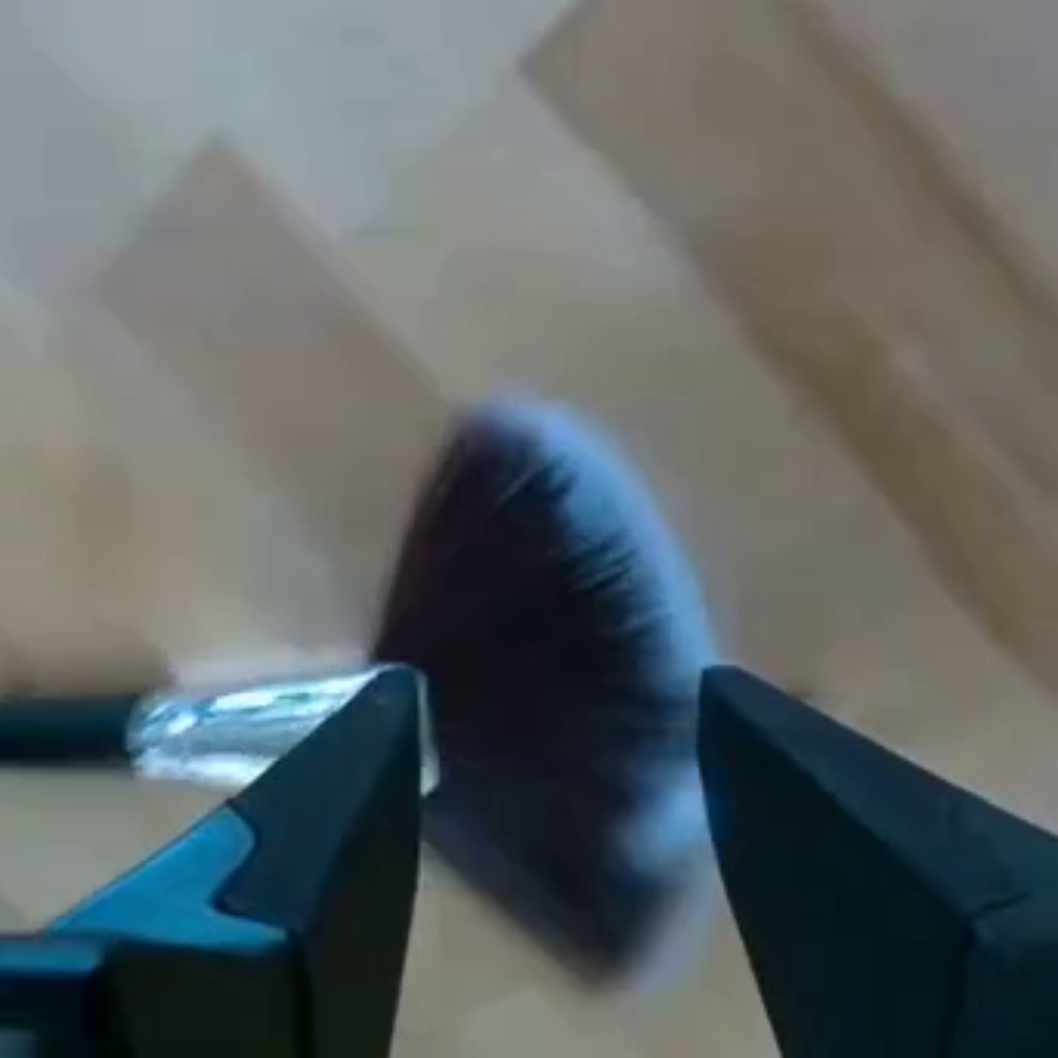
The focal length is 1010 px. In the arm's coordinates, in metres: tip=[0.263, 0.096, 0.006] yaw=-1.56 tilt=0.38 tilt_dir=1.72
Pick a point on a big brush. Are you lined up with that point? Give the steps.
Big brush: at (552, 713)
Spot straight below the gripper: (608, 671)
Error right in the picture ≈ -0.007 m
Error up in the picture ≈ -0.007 m
Picture right, in the arm's axes = (cos(yaw), sin(yaw)) = (cos(-1.56), sin(-1.56)) = (0.011, -1.000)
Picture up, in the arm's axes = (-sin(yaw), cos(yaw)) = (1.000, 0.011)
Move = error right × picture right + error up × picture up = -0.007 × (0.011, -1.000) + (-0.007) × (1.000, 0.011) = (-0.007, 0.007) m
Target = tip + move = (0.263, 0.096) + (-0.007, 0.007) = (0.256, 0.103) m
Length of the move = √((-0.007)² + 0.007²) = 0.010 m
Lined up (within 0.02 m)? 0.010 < 0.02, so yes
